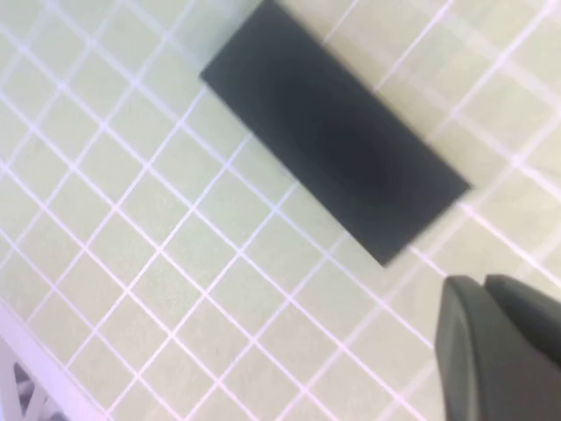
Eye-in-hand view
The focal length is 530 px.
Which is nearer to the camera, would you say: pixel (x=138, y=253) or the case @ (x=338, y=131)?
The case @ (x=338, y=131).
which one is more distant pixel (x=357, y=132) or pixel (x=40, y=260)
Pixel (x=40, y=260).
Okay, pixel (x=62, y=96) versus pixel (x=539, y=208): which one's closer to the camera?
Pixel (x=539, y=208).
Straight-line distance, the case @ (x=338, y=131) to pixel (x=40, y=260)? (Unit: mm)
277 mm.
